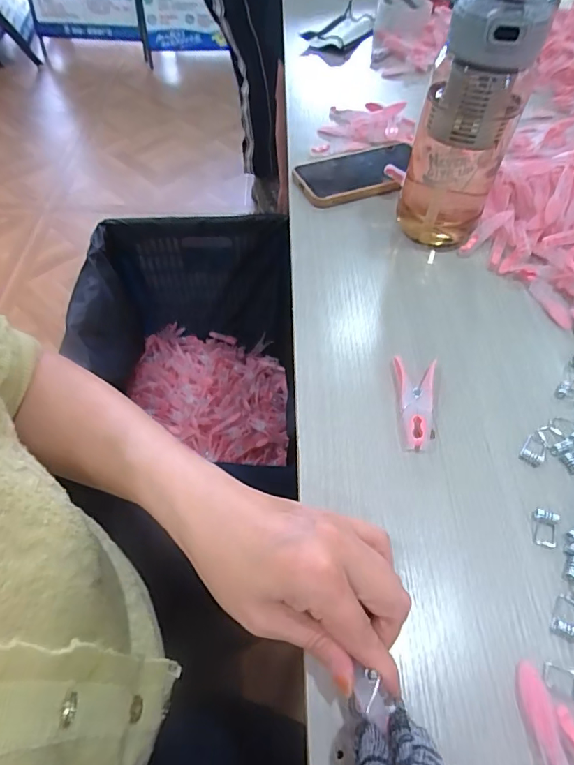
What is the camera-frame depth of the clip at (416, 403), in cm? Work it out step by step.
Edge pixels: (430, 364), (426, 447)
Actual size across the line of sight ≈ 6.3 cm
Size in pixels = sqrt((430 - 426)^2 + (447 - 364)^2) = 83 px
Focal length ≈ 450 px
Depth = focal length * actual size / size in pixels = 450 * 6.3 / 83 = 34.2 cm
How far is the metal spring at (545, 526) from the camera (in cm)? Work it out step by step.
Edge pixels: (545, 509), (545, 548)
Actual size across the line of sight ≈ 2.5 cm
Size in pixels = 548 - 509 = 39 px
Depth = focal length * actual size / size in pixels = 450 * 2.5 / 39 = 28.8 cm
